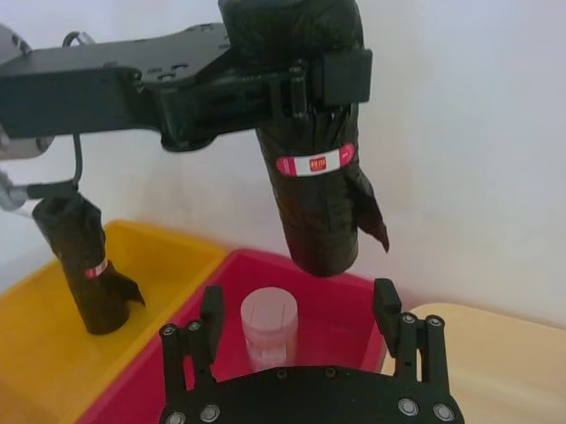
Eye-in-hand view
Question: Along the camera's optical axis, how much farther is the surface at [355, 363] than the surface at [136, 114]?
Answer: approximately 21.7 centimeters

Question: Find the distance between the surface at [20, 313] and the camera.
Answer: approximately 37.3 centimeters

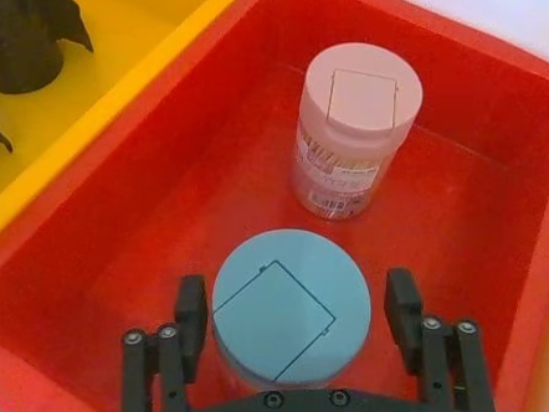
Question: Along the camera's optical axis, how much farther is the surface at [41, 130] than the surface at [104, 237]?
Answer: approximately 5.5 centimeters

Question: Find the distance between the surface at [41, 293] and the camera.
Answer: approximately 19.7 centimeters

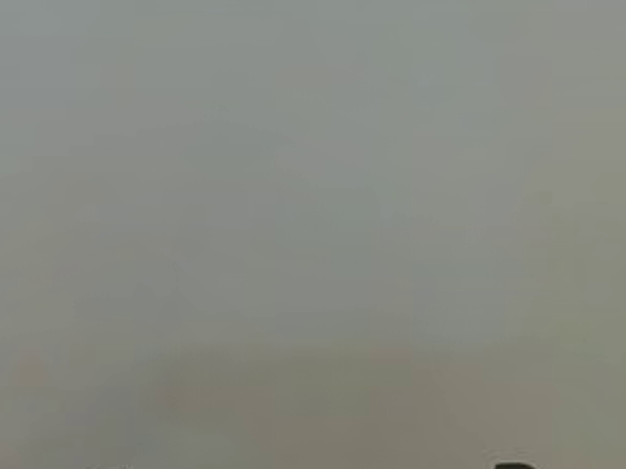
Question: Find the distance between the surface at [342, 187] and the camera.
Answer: approximately 22.0 centimeters

